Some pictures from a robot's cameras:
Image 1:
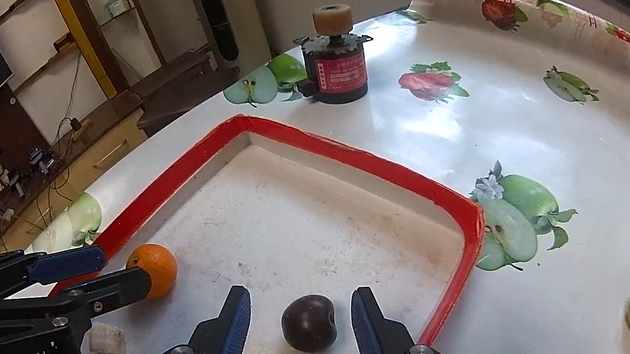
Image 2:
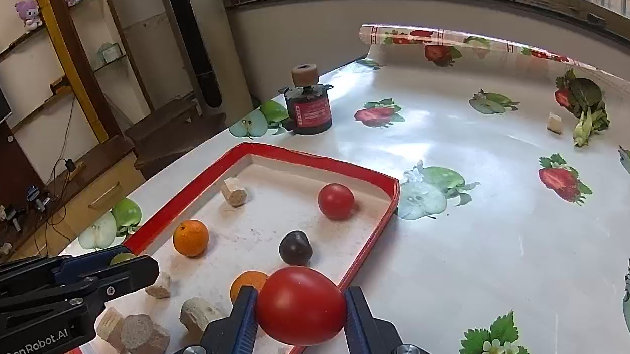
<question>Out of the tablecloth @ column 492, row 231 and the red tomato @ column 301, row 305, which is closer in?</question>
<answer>The red tomato.</answer>
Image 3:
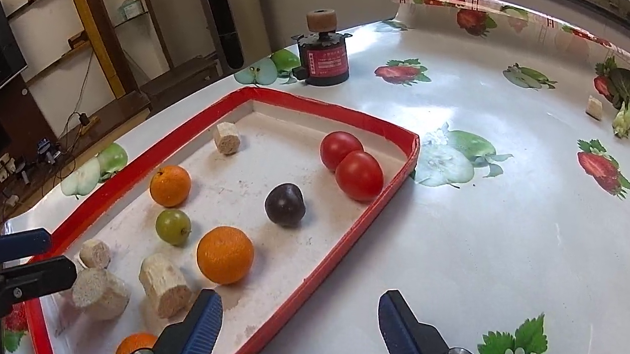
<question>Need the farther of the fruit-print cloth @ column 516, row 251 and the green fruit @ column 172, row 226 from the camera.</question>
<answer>The green fruit.</answer>
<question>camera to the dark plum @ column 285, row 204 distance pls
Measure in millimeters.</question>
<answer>~197 mm.</answer>
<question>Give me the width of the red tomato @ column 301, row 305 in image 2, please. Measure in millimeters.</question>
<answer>~34 mm.</answer>
